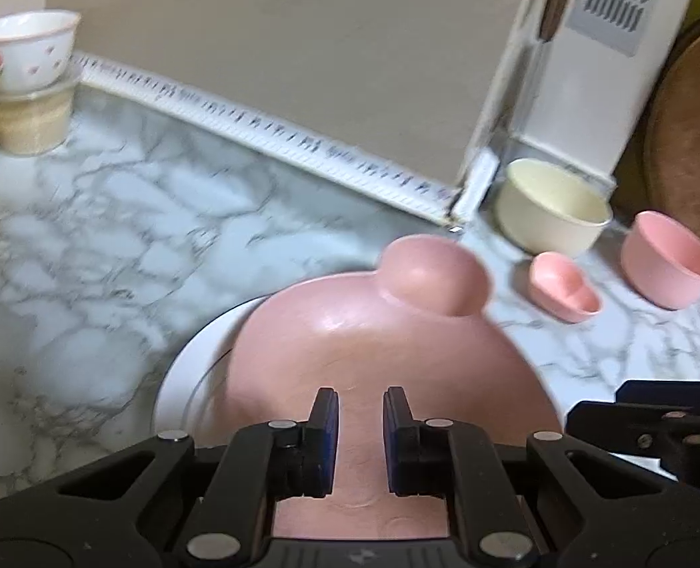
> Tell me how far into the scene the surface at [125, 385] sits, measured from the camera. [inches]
Around 10.4in.
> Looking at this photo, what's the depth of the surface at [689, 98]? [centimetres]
Looks like 41.8cm.
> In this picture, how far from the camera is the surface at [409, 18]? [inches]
Somewhere near 11.9in.
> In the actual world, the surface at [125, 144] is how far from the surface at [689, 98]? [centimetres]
approx 59.3cm
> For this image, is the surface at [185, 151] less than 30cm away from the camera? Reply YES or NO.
NO.
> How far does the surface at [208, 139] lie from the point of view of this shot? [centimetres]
Approximately 41.0cm.
